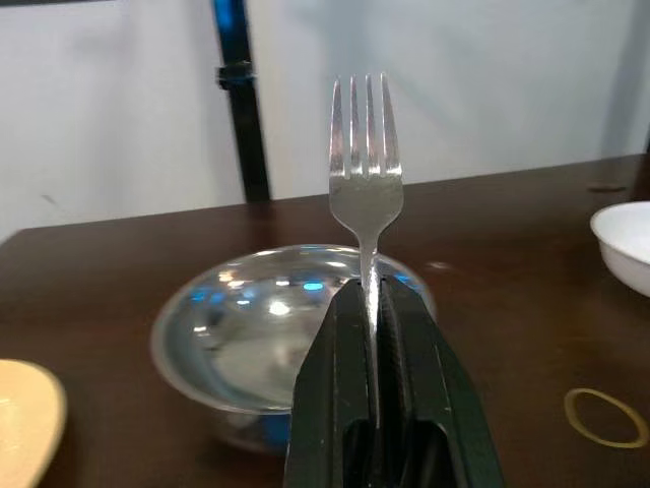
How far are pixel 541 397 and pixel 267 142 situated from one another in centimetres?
71.7

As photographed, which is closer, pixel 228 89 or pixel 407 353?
pixel 407 353

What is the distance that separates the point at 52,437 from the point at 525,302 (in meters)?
0.34

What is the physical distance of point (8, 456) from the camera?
0.763ft

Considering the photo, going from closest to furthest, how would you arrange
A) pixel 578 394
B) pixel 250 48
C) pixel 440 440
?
pixel 440 440 < pixel 578 394 < pixel 250 48

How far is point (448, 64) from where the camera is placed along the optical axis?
81.8 cm

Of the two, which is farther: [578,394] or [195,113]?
[195,113]

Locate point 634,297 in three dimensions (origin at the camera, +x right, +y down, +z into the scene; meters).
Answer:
(0.251, 0.047, 0.331)

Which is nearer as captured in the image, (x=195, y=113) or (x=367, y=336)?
(x=367, y=336)

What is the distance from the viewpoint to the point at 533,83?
0.84 meters

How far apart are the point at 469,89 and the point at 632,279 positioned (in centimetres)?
62.3

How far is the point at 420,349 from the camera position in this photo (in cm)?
7.6

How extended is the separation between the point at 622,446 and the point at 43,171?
1.00 metres

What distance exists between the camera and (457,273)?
383 millimetres

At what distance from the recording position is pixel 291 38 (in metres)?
0.78

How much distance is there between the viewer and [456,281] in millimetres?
372

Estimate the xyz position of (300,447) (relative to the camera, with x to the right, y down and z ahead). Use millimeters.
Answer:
(-4, 31, 61)

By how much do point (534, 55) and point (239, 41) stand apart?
0.60 meters

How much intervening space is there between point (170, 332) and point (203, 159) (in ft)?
2.20

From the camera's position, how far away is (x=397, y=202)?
0.396 ft

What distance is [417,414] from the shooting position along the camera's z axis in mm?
64

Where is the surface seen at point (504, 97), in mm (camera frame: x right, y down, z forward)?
(372, -296, 849)

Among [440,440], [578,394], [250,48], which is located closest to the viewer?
[440,440]
